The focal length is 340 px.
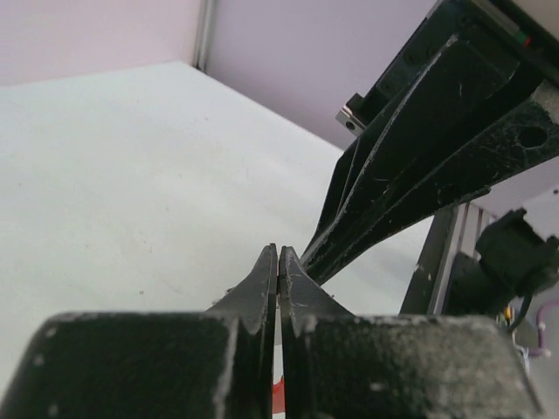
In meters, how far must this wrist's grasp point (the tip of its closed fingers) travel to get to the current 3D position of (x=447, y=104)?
0.09

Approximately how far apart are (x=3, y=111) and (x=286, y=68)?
545 millimetres

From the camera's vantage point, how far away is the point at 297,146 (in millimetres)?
688

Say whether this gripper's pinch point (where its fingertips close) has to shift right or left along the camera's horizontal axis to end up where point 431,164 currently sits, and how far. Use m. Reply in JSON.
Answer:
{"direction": "right", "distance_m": 0.059}

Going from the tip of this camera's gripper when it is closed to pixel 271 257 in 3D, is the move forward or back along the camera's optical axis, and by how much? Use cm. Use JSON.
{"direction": "back", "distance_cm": 2.2}

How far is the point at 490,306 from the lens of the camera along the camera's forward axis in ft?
1.48

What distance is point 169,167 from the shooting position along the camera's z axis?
514mm

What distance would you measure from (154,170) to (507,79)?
0.47 m

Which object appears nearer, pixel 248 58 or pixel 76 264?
pixel 76 264

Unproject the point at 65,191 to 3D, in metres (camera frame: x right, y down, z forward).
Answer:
(-0.267, -0.026, 0.416)

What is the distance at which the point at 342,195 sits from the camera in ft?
0.54

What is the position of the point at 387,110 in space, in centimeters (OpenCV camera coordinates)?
(4.7, -4.5, 15.1)

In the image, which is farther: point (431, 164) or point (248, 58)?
point (248, 58)

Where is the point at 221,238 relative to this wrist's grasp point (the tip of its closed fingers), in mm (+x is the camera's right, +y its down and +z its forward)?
(-76, 16, 288)

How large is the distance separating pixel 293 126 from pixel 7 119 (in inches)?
19.74

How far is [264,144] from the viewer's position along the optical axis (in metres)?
0.65

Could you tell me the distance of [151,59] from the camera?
75.5cm

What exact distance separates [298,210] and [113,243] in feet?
0.86

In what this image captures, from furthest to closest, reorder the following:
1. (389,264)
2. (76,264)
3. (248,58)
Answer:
1. (248,58)
2. (389,264)
3. (76,264)

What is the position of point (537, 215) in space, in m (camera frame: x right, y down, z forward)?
(0.299, 0.003, 0.395)

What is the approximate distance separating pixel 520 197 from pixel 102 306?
0.76m

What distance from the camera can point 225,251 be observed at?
423 millimetres

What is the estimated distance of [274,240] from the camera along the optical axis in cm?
46.4

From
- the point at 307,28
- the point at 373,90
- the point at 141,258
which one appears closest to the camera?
the point at 373,90

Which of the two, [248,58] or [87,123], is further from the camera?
[248,58]

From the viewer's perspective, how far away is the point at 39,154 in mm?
450

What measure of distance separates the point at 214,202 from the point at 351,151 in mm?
330
